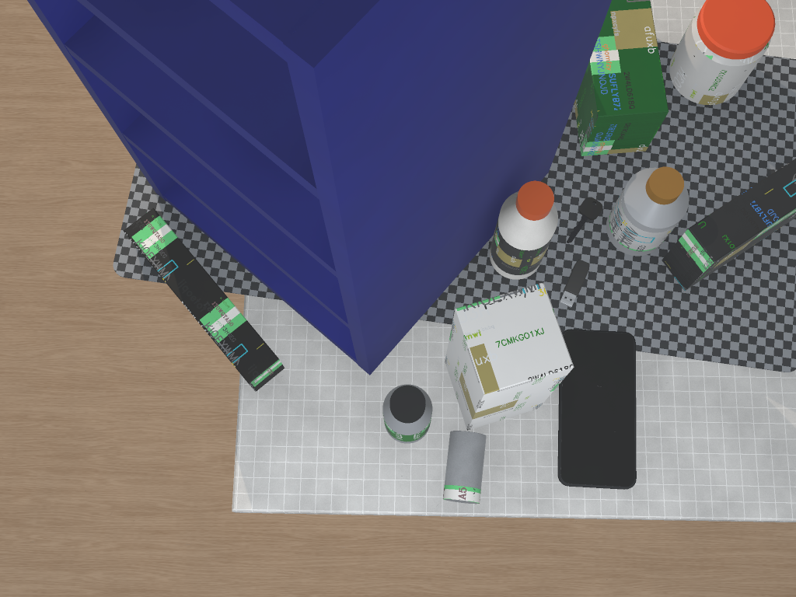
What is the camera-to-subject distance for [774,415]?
92.4 centimetres

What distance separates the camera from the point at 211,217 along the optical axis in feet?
3.148

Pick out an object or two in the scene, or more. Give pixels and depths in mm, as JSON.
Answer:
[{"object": "bottle", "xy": [407, 413], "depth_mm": 824}]

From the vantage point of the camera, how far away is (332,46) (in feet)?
1.176

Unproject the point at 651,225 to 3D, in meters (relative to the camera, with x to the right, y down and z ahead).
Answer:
(0.224, -0.065, 0.882)

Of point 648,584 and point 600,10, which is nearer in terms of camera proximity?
point 600,10

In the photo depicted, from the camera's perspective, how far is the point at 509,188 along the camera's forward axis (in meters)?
0.863

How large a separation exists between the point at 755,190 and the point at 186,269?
1.685 feet

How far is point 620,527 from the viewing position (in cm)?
179.4

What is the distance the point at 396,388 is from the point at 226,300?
0.589 ft

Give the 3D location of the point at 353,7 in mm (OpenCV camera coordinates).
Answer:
(-16, -106, 363)

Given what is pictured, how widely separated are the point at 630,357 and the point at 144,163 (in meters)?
0.478

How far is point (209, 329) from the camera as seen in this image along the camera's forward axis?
901 mm

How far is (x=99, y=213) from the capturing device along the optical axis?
1955 mm

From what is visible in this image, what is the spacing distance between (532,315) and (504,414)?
0.568 feet

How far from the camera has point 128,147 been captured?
0.862 metres

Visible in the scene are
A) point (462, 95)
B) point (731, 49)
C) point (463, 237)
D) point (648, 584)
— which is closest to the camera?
point (462, 95)

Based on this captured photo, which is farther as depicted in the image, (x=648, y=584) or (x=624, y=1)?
(x=648, y=584)
